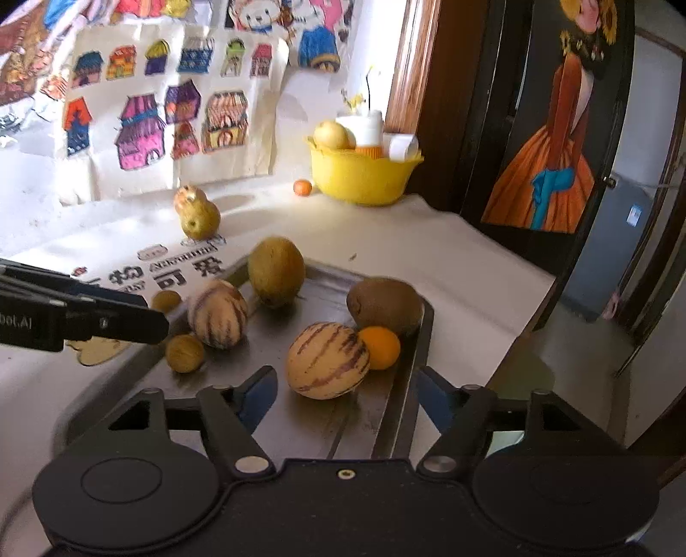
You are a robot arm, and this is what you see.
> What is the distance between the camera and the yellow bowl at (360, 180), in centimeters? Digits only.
49.3
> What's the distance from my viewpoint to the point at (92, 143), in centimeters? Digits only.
30.4
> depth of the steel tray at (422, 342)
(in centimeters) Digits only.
26.1
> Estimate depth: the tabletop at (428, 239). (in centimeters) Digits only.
47.6
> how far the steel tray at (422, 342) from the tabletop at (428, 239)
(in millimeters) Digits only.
257
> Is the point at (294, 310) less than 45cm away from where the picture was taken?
Yes.
